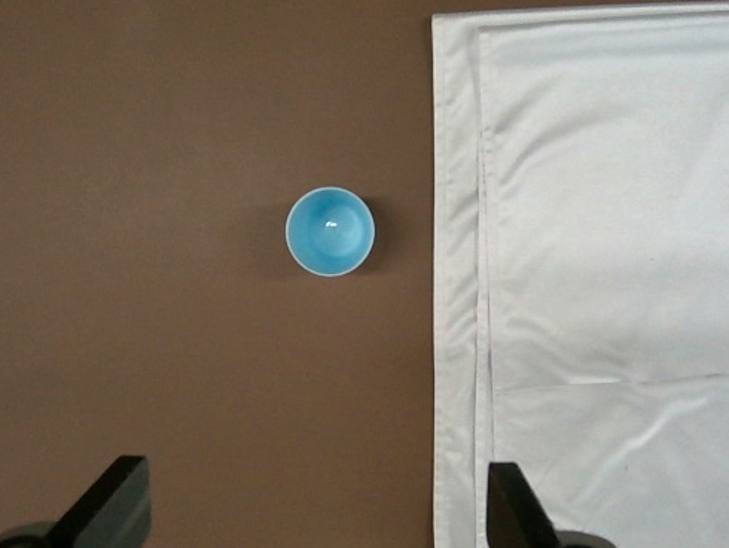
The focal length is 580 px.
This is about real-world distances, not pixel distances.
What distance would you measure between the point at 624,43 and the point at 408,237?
0.28m

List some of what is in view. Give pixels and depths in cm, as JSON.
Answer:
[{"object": "blue cup", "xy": [329, 234], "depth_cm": 57.5}]

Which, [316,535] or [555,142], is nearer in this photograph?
[555,142]

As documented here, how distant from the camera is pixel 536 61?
557 mm

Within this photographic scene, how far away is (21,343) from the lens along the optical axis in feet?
1.95

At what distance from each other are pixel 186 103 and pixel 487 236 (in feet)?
1.08

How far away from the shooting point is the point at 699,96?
557 millimetres

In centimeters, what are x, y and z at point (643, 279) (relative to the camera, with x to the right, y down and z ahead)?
(27.6, 0.5, 57.2)

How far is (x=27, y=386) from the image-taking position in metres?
0.60

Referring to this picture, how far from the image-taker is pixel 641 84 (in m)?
0.56

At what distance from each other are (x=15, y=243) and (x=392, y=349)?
403 mm

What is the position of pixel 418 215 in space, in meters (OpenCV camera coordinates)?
(0.054, -0.059, 0.576)

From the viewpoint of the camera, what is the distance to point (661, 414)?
583 millimetres

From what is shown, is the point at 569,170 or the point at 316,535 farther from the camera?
the point at 316,535

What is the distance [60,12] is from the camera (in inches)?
22.39

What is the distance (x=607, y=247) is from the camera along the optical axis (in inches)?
22.48

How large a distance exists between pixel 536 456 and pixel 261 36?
0.50 metres
